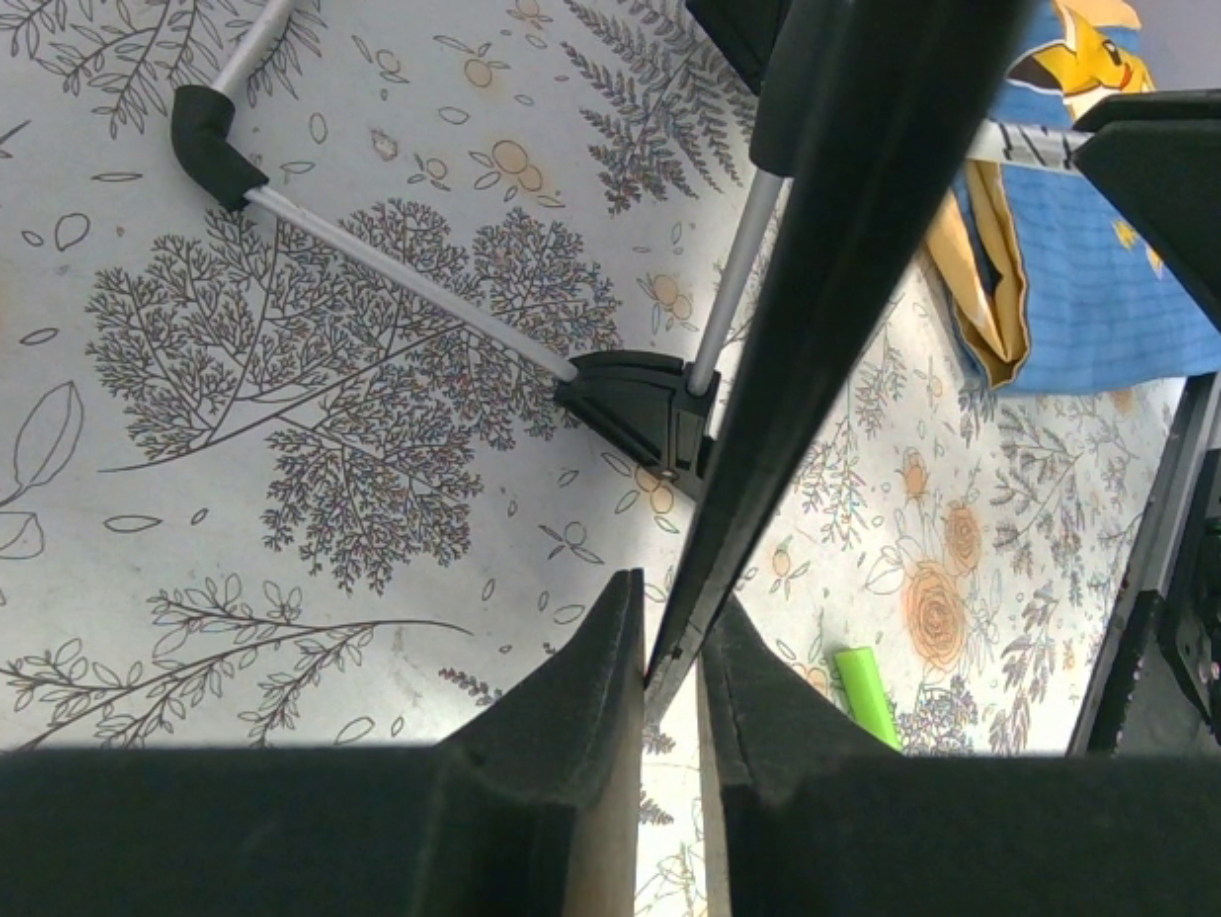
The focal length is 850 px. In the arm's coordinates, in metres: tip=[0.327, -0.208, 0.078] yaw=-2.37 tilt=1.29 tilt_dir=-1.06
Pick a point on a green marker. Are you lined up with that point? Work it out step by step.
Green marker: at (858, 670)
Going straight down, the gripper lands at: (480, 634)
Offset right in the picture: about 0.134 m
Offset up in the picture: about 0.000 m
Picture right, in the arm's axes = (cos(yaw), sin(yaw)) = (cos(-2.37), sin(-2.37)) = (-0.717, -0.697)
Picture up, in the arm's axes = (-sin(yaw), cos(yaw)) = (0.697, -0.717)
Move = offset right * picture right + offset up * picture up = 0.134 * (-0.717, -0.697) + 0.000 * (0.697, -0.717) = (-0.096, -0.093) m
Goal = tip + move = (0.327, -0.208) + (-0.096, -0.093) = (0.231, -0.301) m
Distance to move = sqrt((-0.096)^2 + (-0.093)^2) = 0.134 m
Lined up (within 0.02 m)? 0.134 >= 0.02, so no
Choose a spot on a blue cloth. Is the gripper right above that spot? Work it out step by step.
Blue cloth: at (1121, 331)
Going straight down, the gripper lands at: (480, 634)
Offset right in the picture: about 0.388 m
Offset up in the picture: about 0.211 m
Picture right, in the arm's axes = (cos(yaw), sin(yaw)) = (cos(-2.37), sin(-2.37)) = (-0.717, -0.697)
Picture up, in the arm's axes = (-sin(yaw), cos(yaw)) = (0.697, -0.717)
Move = offset right * picture right + offset up * picture up = 0.388 * (-0.717, -0.697) + 0.211 * (0.697, -0.717) = (-0.131, -0.422) m
Goal = tip + move = (0.327, -0.208) + (-0.131, -0.422) = (0.196, -0.630) m
Distance to move = sqrt((-0.131)^2 + (-0.422)^2) = 0.442 m
Lined up (within 0.02 m)? 0.442 >= 0.02, so no
